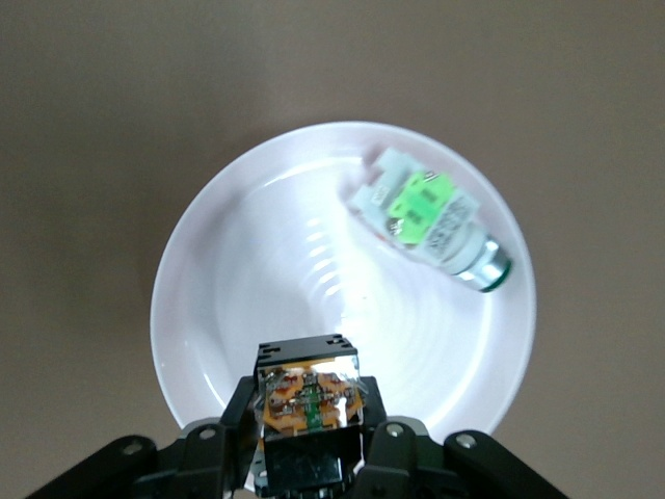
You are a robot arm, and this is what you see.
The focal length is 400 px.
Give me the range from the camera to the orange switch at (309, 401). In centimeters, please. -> The range from the camera to the orange switch at (309, 401) is 12.3 centimeters.
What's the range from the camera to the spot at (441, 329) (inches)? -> The camera is separated from the spot at (441, 329) by 8.3 inches.
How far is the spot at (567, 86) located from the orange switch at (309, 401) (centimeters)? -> The vector from the spot at (567, 86) to the orange switch at (309, 401) has a length of 21.8 centimeters.
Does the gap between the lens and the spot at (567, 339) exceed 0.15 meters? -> yes
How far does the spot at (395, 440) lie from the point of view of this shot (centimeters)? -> The spot at (395, 440) sits 11.1 centimeters from the camera.
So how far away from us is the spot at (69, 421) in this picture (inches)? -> Looking through the camera, the spot at (69, 421) is about 7.2 inches away.
